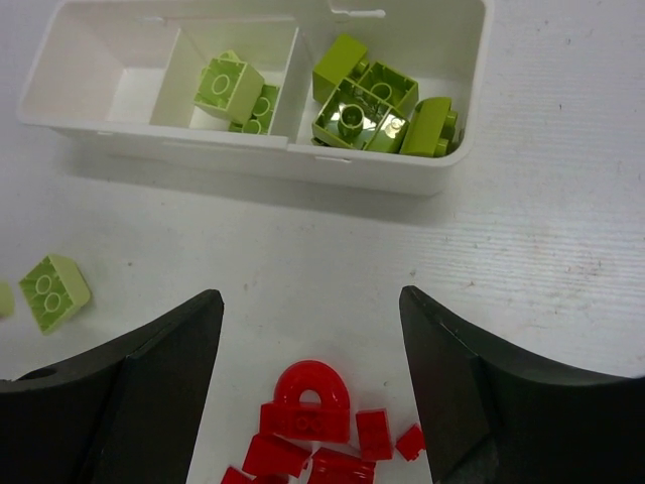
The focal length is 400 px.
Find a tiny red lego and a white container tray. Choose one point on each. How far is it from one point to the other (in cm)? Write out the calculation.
Tiny red lego: pixel (373, 428), depth: about 20.8 cm
White container tray: pixel (113, 81), depth: about 31.6 cm
Offset in the image plane: about 29.9 cm
Depth offset = 31.6 - 20.8 = 10.8 cm
Straight-line distance = sqrt(offset in the image plane^2 + depth offset^2) = sqrt(29.9^2 + 10.8^2) = 31.8 cm
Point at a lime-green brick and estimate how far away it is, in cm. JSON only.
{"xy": [54, 287], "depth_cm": 27.0}
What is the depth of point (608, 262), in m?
0.21
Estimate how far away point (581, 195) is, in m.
0.22
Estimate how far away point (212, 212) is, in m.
0.28
